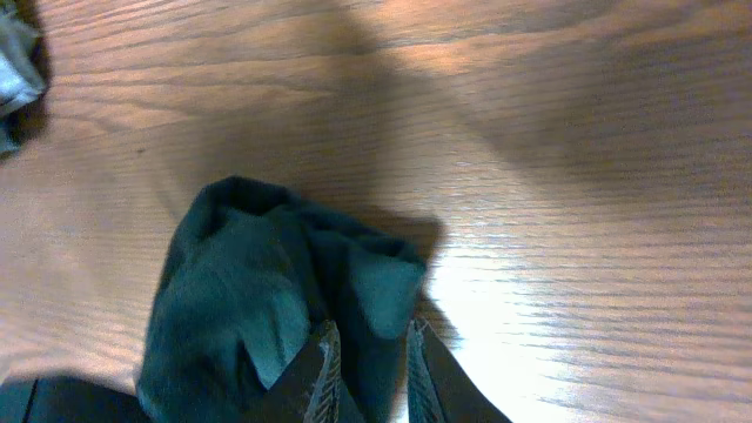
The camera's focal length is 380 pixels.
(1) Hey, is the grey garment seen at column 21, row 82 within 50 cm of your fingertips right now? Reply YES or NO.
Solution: YES.
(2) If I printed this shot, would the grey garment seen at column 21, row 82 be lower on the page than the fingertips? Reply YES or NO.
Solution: NO.
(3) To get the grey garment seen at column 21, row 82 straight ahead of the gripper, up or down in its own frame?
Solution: Up.
